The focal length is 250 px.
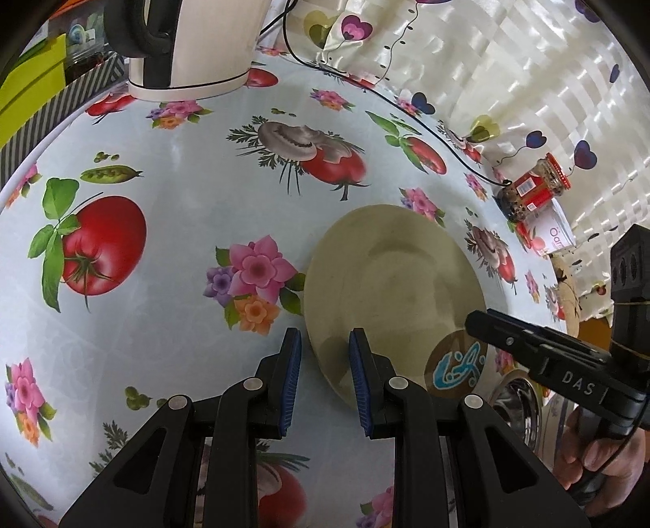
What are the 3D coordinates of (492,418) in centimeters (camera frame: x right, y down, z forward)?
(5.2, 4.5, 5.4)

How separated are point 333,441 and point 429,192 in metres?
0.242

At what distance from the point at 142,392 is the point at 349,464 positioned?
0.117 metres

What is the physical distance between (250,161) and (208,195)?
0.044 m

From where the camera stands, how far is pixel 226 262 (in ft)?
0.432

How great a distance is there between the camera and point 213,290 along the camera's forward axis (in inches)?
4.85

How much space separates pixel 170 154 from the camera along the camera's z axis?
142mm

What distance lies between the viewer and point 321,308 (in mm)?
129

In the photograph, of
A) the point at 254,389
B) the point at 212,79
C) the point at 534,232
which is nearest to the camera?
the point at 254,389

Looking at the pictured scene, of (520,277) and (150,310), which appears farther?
(520,277)

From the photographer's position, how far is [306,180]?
0.582 feet

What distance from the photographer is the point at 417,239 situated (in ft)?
0.574

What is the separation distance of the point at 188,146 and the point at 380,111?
260 mm

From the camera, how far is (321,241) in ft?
0.459

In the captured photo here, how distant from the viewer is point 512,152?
12.87 inches

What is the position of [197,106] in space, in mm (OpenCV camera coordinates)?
(-115, -152, 170)

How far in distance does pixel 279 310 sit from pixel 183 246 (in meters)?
0.066

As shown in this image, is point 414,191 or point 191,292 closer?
point 191,292

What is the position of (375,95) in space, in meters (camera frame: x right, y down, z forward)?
(0.082, -0.277, 0.313)

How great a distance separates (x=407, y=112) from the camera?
321 mm

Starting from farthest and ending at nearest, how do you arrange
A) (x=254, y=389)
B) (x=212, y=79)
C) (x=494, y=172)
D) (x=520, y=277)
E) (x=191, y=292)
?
(x=494, y=172) → (x=520, y=277) → (x=212, y=79) → (x=191, y=292) → (x=254, y=389)

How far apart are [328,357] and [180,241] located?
103 mm

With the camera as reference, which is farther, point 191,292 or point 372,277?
point 372,277
